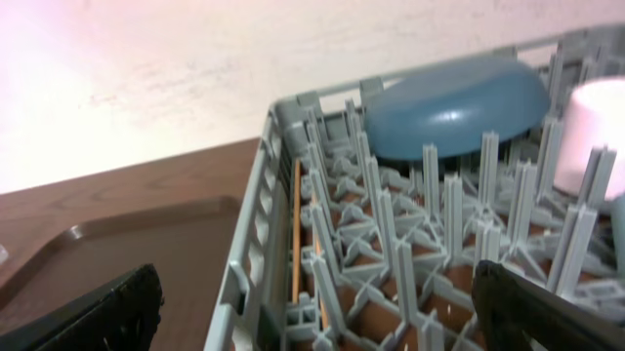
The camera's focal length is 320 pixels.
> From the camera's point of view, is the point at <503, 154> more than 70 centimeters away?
No.
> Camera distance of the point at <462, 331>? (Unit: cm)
Roughly 22 centimeters.
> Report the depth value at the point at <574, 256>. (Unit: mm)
Roughly 200 millimeters.
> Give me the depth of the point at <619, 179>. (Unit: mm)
Roughly 260 millimeters.
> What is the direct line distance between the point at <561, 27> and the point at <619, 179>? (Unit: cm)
Roughly 38 centimeters.
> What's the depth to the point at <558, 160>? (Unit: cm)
Roughly 29 centimeters.
